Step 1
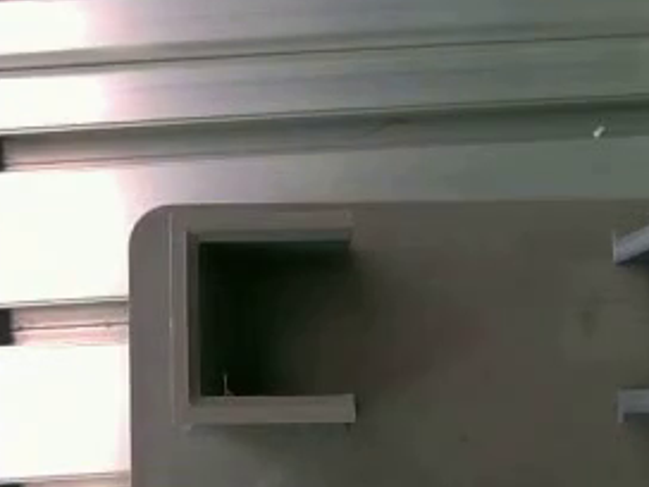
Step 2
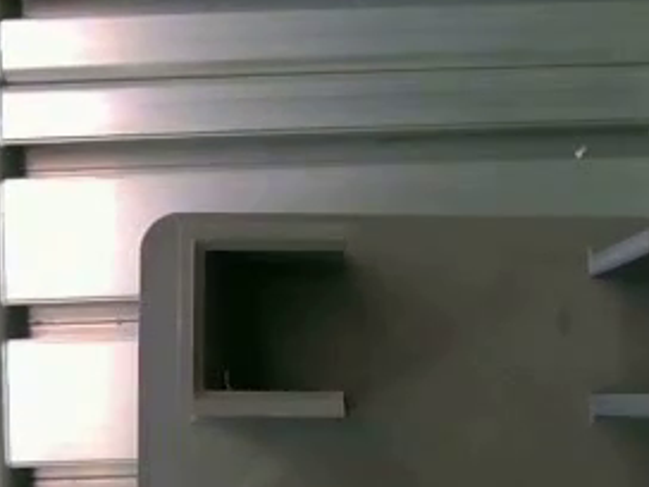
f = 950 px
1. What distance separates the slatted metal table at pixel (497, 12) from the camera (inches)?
about 9.6 in
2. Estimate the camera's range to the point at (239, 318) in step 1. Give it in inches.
about 8.1 in
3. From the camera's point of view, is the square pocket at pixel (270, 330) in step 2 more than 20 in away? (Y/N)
N
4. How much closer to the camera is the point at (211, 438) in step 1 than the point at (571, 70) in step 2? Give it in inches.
1.5 in
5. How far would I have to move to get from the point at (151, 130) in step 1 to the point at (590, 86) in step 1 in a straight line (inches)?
about 4.0 in
